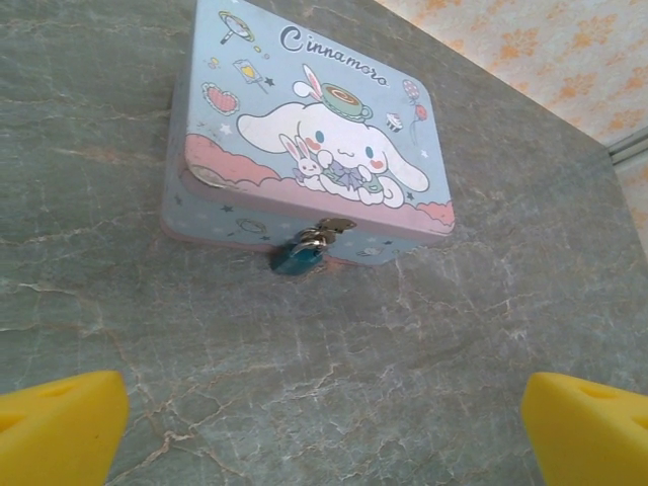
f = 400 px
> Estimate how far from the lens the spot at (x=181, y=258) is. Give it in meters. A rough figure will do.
0.23 meters
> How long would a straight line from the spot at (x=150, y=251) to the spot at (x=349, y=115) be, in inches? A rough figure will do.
6 inches
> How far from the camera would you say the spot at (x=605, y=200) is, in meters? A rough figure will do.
0.60 meters
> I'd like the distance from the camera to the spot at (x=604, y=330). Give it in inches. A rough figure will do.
18 inches
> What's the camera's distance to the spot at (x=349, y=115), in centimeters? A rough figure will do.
24 centimeters
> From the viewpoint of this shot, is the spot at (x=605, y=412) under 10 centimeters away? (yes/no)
yes
